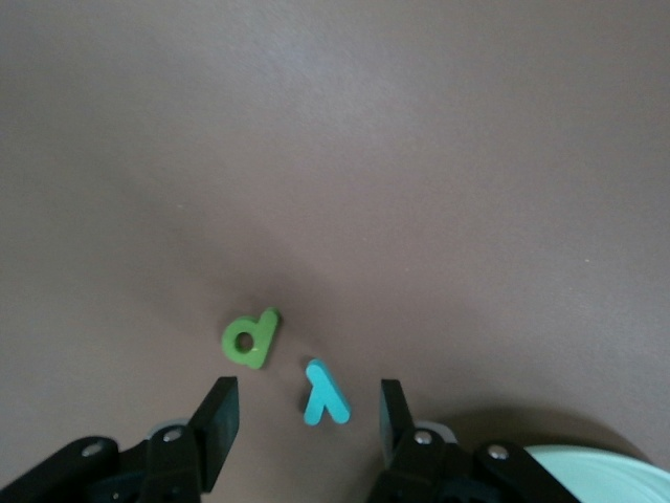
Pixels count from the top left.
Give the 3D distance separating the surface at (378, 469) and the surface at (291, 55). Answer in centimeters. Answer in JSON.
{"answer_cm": 21.9}
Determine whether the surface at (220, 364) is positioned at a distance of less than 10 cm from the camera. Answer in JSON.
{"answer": false}
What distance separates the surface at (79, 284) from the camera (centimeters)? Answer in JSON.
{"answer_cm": 21.9}
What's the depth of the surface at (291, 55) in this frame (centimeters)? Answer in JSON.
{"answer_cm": 19.7}
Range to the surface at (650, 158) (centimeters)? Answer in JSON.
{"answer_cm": 19.0}
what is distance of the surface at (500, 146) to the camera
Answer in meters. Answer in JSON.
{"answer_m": 0.194}
